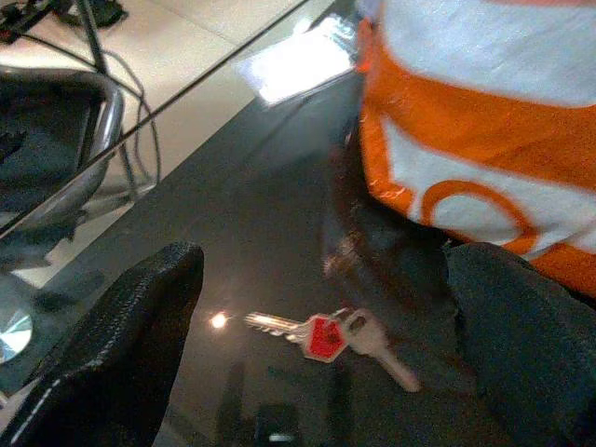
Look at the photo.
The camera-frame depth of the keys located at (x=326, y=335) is 20.6cm.
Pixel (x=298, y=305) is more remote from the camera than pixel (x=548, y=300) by 14.4cm.
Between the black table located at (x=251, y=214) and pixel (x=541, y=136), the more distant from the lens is the black table located at (x=251, y=214).
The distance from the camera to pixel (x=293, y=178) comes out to 25.6cm.
